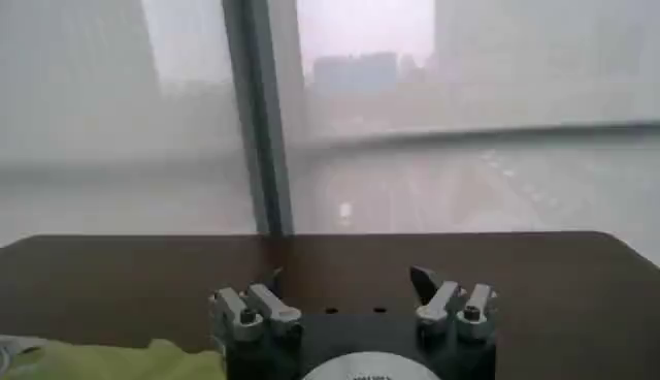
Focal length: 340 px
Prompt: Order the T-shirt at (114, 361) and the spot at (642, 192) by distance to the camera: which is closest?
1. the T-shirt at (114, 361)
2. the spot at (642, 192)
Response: 1. the T-shirt at (114, 361)

